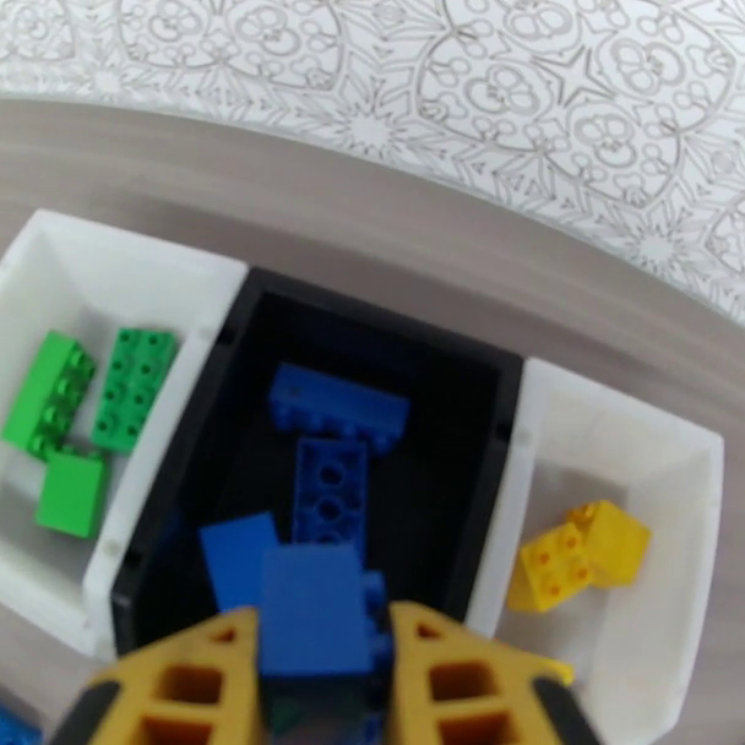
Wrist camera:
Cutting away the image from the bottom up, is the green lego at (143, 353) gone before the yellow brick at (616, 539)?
No

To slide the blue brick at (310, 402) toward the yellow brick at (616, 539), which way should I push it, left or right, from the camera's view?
Right

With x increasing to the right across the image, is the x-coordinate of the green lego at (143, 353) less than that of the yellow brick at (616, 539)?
Yes

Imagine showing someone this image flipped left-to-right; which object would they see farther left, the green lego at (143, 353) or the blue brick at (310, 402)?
The blue brick

